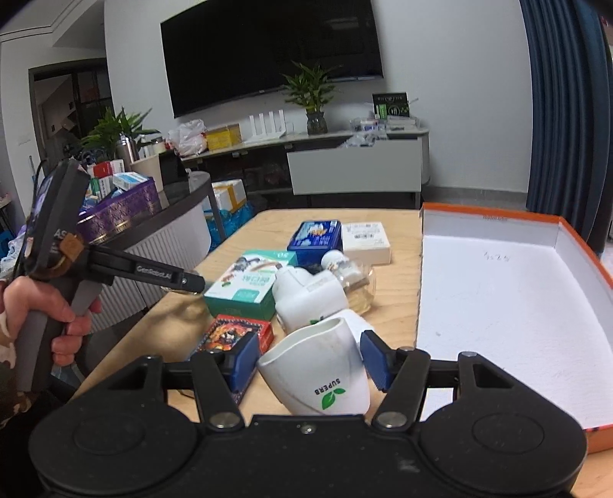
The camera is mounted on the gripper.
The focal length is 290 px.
The 3D distance between point x=412, y=131 and point x=264, y=31 comes to 1056 millimetres.
From the viewpoint of this photo, point x=249, y=212 is 1522 millimetres away.
A straight line from point x=249, y=212 to point x=495, y=274 would be 1386 millimetres long.
The vector from point x=533, y=291 to point x=370, y=139 has a length of 1103 millimetres.
The z-distance from the camera to point x=370, y=139 is 1170 millimetres.
Between point x=412, y=131 and point x=495, y=274, the greater distance from the camera belongs to point x=412, y=131.
In terms of distance to the camera, between point x=457, y=151 and point x=533, y=291 the larger belongs to point x=457, y=151.
By my estimate, point x=264, y=31 is 1231 millimetres from the camera.
